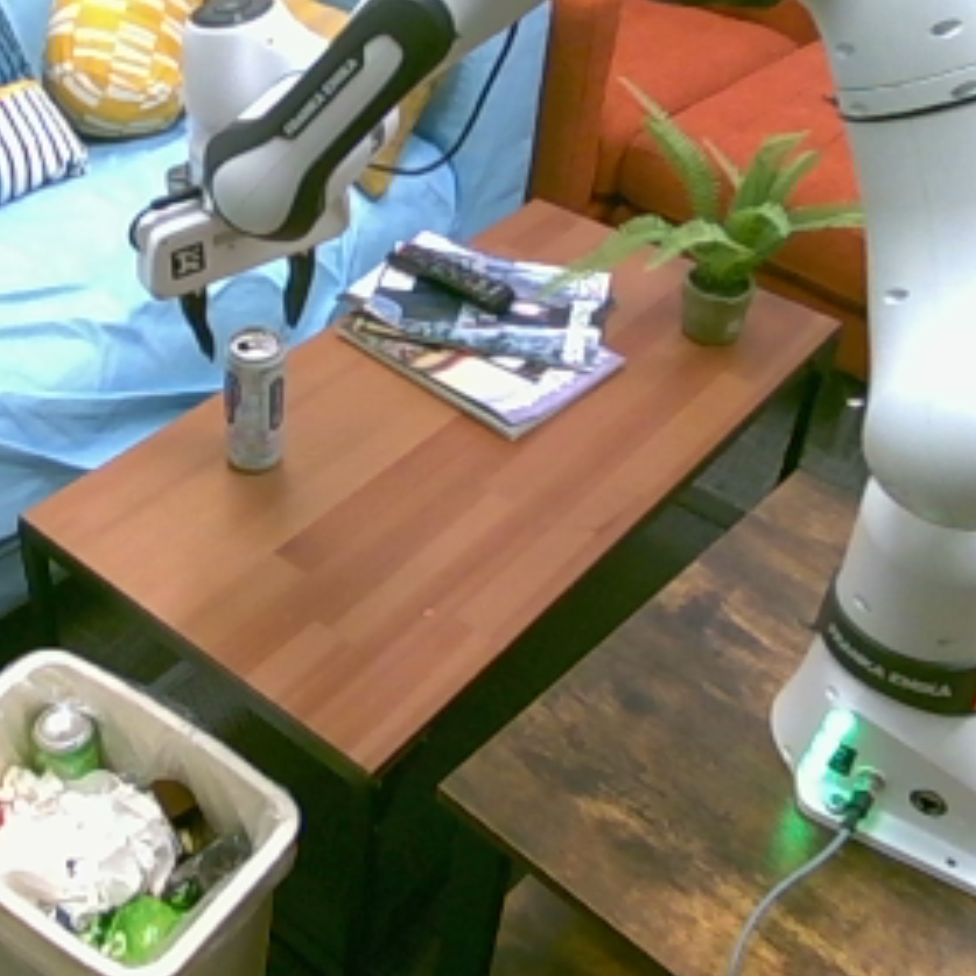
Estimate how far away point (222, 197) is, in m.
1.023
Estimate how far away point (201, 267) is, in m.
1.203
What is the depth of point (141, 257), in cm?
118.9
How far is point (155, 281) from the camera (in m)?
1.187
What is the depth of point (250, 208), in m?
1.012
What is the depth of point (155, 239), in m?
1.162
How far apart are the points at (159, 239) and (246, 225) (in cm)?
15.5
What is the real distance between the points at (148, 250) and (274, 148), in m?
0.225
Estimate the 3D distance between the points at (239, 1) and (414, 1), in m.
0.231
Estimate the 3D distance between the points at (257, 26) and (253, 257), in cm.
23.7
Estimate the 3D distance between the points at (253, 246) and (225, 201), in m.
0.198
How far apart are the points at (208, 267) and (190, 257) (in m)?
0.023
